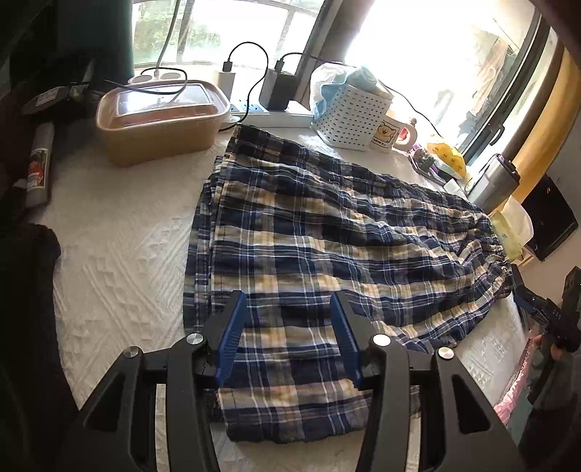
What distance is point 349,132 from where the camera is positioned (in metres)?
0.34

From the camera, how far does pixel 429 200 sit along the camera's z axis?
28.3cm

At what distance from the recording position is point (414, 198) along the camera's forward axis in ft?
0.89

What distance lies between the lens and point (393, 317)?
0.18m

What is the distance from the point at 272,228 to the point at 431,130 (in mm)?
538

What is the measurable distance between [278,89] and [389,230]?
26.6cm

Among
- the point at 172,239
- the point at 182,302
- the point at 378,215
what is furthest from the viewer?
the point at 378,215

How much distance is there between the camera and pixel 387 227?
0.731ft

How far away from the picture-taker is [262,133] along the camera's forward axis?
0.21 m

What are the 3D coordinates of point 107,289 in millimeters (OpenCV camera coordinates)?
(-141, 39, 129)

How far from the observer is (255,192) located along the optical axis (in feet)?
0.66

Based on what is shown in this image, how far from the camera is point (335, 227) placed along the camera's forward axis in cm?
21.2

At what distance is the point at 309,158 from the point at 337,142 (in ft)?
0.48

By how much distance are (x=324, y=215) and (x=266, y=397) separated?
0.16 meters

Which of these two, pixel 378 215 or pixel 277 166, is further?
pixel 378 215

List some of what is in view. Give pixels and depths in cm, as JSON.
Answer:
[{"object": "white textured table cover", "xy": [120, 283], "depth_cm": 13.6}, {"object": "white perforated basket", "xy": [352, 113], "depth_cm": 30.3}, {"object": "tan lidded container", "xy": [160, 120], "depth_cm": 18.2}]

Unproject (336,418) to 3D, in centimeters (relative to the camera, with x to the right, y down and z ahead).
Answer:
(3.1, 11.3, 10.6)

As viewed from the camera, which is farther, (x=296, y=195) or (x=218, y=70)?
(x=218, y=70)
